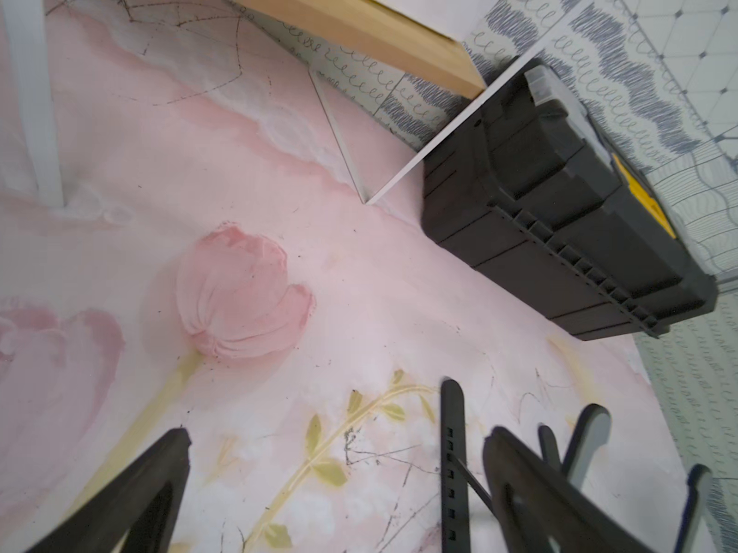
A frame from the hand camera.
Question: Give the straight-line distance between the black-and-yellow toolbox at <541, 205> and the tool tip. I need it in cm.
Answer: 34.8

